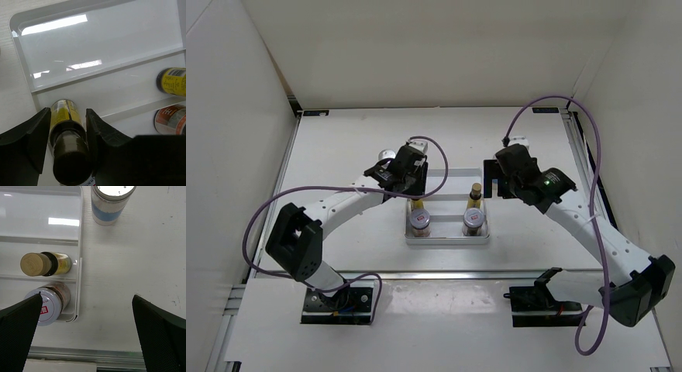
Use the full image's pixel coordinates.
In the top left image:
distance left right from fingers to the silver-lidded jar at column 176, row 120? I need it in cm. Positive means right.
15.8
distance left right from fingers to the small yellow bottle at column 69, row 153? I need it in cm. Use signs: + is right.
0.4
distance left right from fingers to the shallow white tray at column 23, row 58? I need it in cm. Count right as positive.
-7.2
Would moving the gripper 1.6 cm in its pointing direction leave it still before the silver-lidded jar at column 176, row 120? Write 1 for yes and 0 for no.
1
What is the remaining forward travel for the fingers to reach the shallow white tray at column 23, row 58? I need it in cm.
10.9
